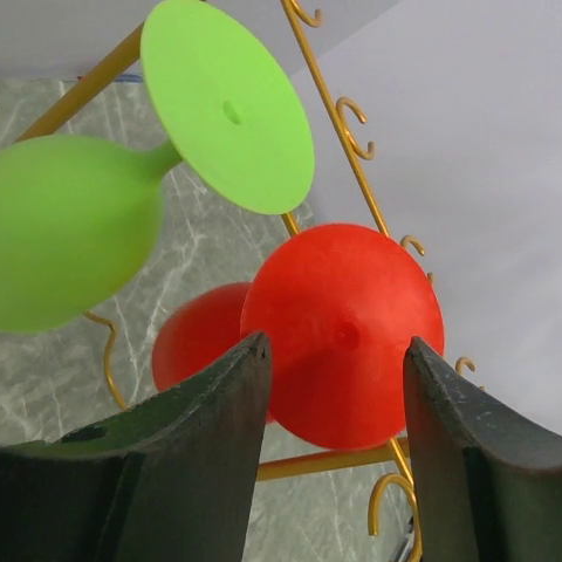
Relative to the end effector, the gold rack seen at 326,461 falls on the left.
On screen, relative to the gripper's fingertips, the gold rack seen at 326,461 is lower.
